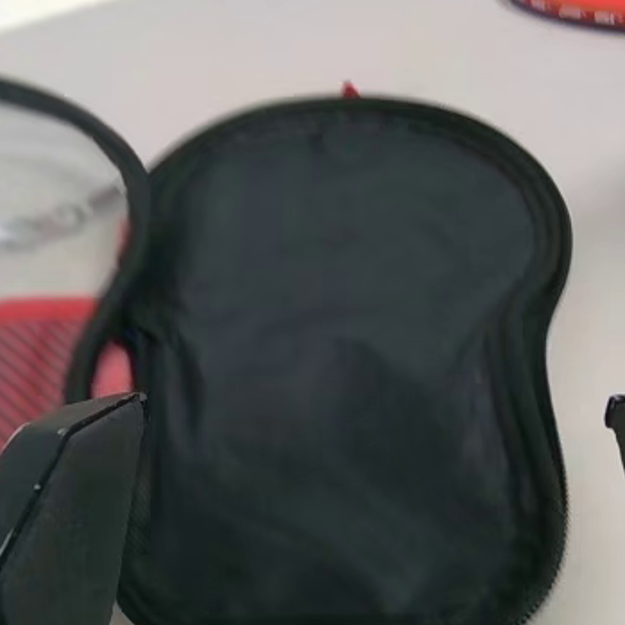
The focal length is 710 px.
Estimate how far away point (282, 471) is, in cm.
19.3
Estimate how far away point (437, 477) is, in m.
0.190
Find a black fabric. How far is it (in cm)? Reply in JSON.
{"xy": [341, 301], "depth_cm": 24.5}
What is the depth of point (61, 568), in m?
0.071
